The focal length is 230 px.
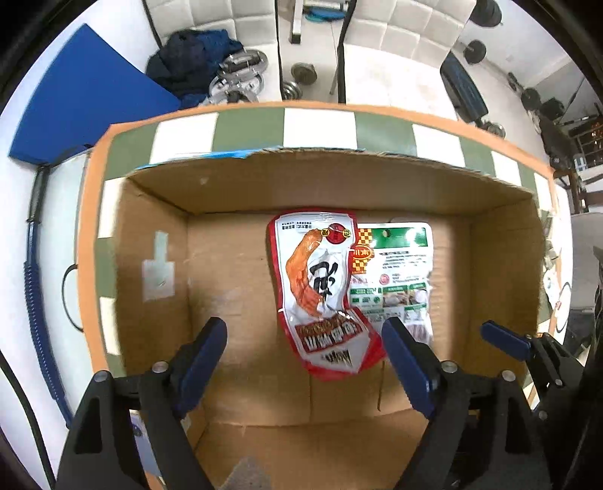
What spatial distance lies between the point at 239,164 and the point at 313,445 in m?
0.248

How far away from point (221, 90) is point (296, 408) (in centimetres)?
74.6

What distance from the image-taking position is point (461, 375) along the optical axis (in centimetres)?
6.8

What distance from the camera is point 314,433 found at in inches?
7.57

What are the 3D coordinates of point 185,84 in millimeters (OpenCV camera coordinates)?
(-340, -495, 464)

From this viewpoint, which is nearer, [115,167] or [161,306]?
[161,306]

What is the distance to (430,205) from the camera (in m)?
0.201

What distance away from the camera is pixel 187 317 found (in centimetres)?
20.8

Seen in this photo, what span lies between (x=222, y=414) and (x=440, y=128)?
0.463 m

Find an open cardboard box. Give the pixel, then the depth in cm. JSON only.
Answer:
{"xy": [226, 287], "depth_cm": 21.5}

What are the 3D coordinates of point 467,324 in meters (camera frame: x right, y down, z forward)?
(0.199, 0.083, 0.220)

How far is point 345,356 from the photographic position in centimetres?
20.5

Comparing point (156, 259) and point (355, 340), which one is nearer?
point (156, 259)

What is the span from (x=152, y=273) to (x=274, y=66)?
69.9cm

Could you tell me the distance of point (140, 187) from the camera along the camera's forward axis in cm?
13.0

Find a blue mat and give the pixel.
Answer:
(83, 102)

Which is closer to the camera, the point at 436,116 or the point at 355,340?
the point at 355,340

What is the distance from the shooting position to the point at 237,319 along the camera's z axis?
0.216 m

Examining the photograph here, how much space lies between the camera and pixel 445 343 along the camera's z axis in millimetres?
226
